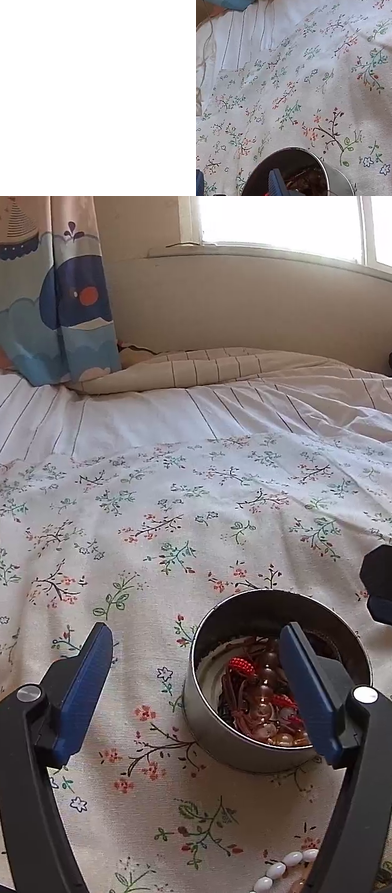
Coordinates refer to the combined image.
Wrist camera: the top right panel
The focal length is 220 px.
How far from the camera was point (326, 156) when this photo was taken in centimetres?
21.1

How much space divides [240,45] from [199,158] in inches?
15.83

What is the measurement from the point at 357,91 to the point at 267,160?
0.113m

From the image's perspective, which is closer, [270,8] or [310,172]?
[310,172]

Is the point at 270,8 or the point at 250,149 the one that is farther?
the point at 270,8

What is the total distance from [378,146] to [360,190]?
39 mm

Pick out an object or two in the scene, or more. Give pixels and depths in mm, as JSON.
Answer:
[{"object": "tin", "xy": [338, 190], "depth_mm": 150}]

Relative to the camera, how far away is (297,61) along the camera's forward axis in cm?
37.4

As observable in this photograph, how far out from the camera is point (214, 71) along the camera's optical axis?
2.144 ft

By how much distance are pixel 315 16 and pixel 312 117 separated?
0.255 metres

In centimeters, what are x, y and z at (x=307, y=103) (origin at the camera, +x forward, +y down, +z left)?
(27.6, 0.6, -1.7)

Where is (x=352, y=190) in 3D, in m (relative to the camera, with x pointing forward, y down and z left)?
(0.173, 0.076, -0.054)

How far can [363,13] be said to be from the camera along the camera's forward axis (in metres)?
0.292

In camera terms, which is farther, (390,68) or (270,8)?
(270,8)

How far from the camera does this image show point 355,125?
0.676ft

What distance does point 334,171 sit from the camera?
0.543ft

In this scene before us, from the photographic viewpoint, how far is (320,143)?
0.223 metres

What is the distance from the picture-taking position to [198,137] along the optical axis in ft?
1.585
